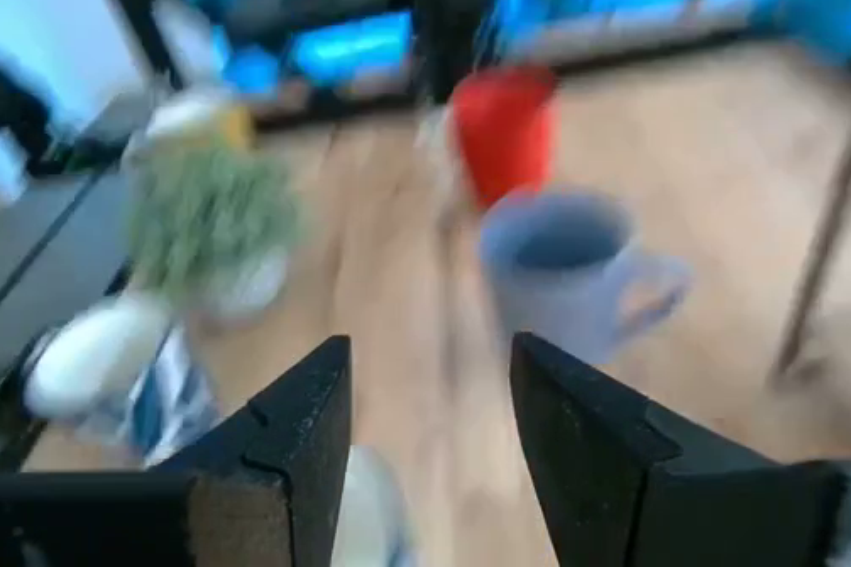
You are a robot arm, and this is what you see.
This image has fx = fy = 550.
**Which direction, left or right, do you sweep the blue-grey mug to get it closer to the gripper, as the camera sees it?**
Left.

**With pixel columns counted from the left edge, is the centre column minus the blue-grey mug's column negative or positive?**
Negative.

